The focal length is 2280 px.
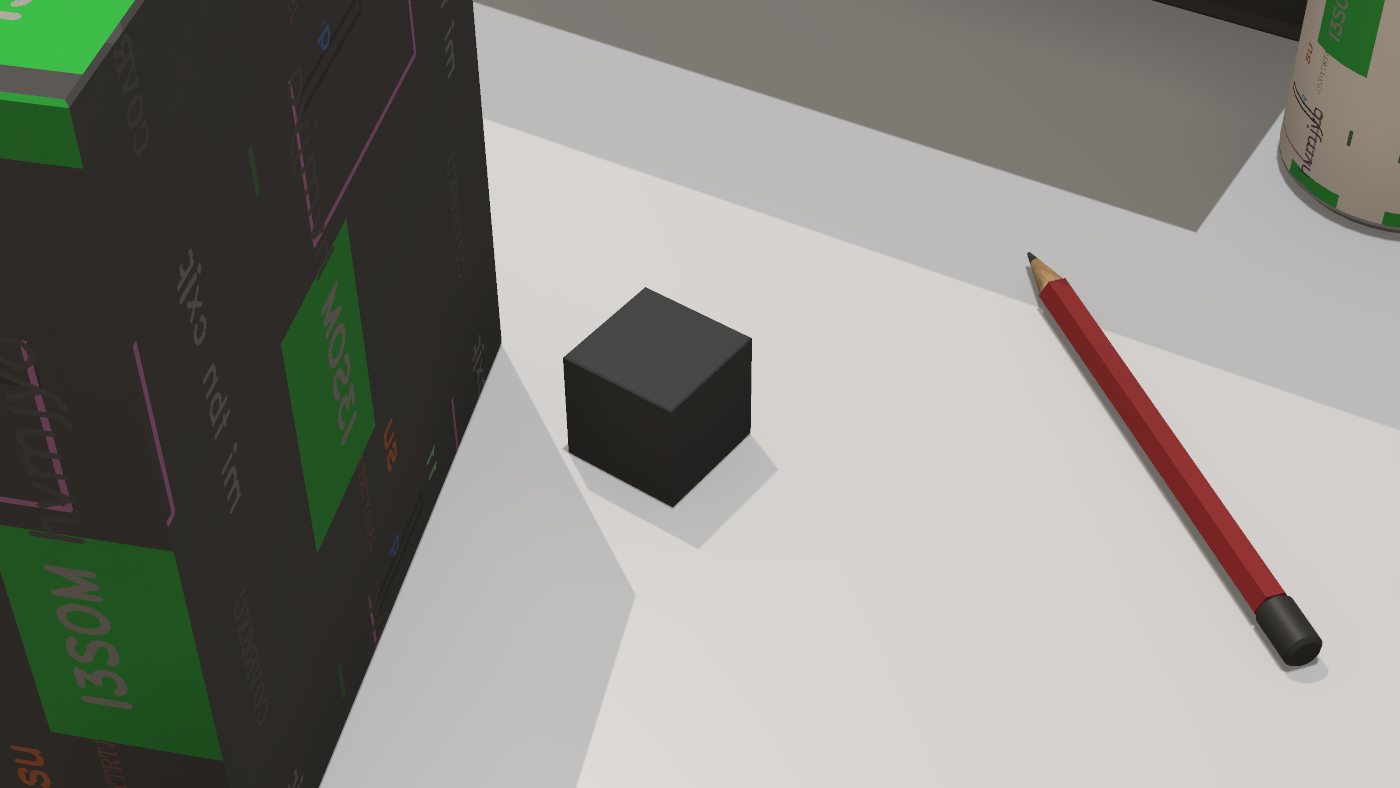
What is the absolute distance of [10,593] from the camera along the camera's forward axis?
0.393 meters

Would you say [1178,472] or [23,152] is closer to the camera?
[23,152]

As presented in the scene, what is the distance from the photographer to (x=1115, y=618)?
509 millimetres

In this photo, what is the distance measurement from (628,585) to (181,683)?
13.8 centimetres

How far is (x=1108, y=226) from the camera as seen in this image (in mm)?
611

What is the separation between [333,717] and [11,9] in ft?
0.633

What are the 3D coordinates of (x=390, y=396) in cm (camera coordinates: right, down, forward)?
(-6.6, 0.1, 48.7)

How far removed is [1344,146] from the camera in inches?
23.46

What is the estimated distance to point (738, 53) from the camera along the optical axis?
26.44 inches

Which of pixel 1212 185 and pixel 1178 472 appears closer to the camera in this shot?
pixel 1178 472

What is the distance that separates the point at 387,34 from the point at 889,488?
6.58 inches

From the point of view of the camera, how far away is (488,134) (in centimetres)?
64.3

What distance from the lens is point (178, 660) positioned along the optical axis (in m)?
0.396

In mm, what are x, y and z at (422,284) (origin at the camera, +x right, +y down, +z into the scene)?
(-61, -24, 499)

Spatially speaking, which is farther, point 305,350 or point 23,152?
point 305,350

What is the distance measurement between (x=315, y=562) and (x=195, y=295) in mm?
95

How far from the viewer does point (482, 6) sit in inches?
27.18
